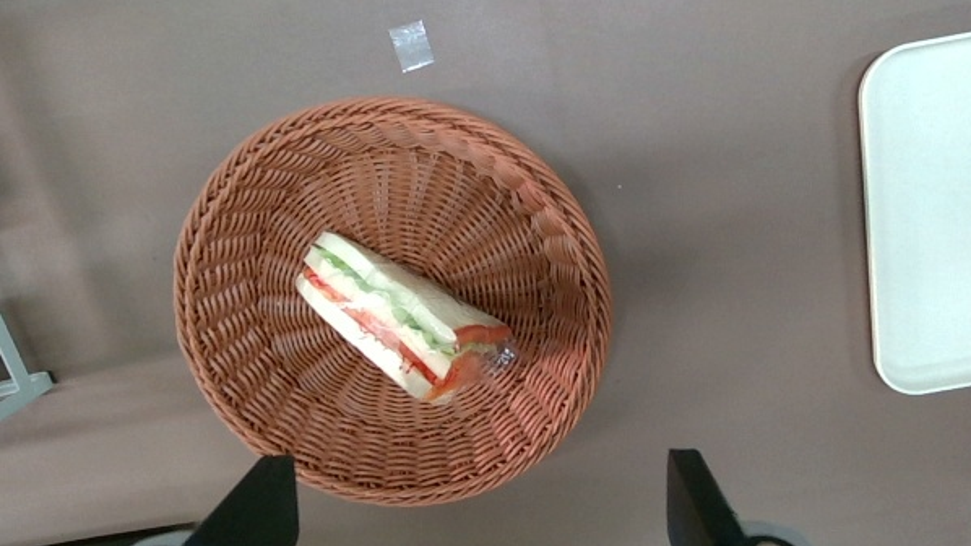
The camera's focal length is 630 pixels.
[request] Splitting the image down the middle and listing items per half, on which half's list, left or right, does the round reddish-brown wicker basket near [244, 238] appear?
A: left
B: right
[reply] A
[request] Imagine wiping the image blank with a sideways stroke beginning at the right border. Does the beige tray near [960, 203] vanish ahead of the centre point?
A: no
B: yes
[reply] B
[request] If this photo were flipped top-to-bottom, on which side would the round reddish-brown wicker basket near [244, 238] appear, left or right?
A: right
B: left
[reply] B
